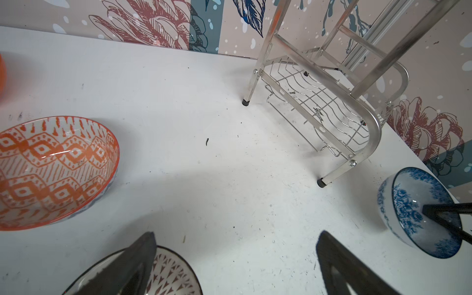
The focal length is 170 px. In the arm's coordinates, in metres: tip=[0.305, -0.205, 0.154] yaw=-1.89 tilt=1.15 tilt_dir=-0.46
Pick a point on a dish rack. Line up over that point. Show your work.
Dish rack: pixel (373, 128)
Going straight down, the gripper lands at: (199, 263)
Error right in the picture ≈ 0.196 m
Error up in the picture ≈ 0.132 m
Picture right, in the arm's axes = (cos(yaw), sin(yaw)) = (cos(-1.89), sin(-1.89)) = (-0.314, -0.949)
Picture up, in the arm's axes = (-sin(yaw), cos(yaw)) = (0.949, -0.314)
Move = error right × picture right + error up × picture up = 0.196 × (-0.314, -0.949) + 0.132 × (0.949, -0.314) = (0.064, -0.227) m
Target = tip + move = (0.305, -0.205) + (0.064, -0.227) = (0.369, -0.432) m
Length of the move = √(0.064² + (-0.227)²) = 0.236 m
Already lined up (within 0.02 m)? 0.236 ≥ 0.02, so no
